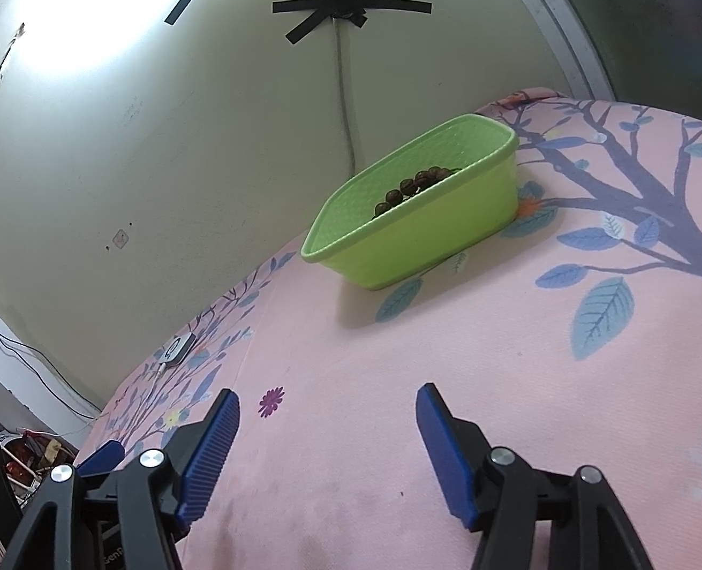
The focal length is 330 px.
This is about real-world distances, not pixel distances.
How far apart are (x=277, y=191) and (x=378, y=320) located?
12.37 inches

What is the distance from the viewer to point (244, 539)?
0.133 metres

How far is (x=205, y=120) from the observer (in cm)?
39.1

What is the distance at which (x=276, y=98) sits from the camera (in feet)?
1.268

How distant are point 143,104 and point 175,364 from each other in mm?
409

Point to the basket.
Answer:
[431, 244]

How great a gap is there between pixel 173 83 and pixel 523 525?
0.541 metres

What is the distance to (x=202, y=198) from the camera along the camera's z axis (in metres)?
0.451

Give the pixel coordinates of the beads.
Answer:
[409, 189]

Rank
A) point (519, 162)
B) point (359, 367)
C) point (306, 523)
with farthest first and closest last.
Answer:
point (519, 162) > point (359, 367) > point (306, 523)

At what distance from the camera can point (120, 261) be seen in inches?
19.26

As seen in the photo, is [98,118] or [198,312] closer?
[98,118]

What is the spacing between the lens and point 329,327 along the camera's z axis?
25.0 cm

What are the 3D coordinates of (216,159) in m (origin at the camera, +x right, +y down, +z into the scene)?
(-0.190, -0.185, 0.423)

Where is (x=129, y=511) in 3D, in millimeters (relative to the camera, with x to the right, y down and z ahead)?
(-48, 49, 47)

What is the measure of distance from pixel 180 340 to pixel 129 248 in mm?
191

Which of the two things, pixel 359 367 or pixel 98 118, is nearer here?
pixel 359 367

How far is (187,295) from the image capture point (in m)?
0.536

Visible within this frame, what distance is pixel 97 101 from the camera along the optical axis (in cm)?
34.2
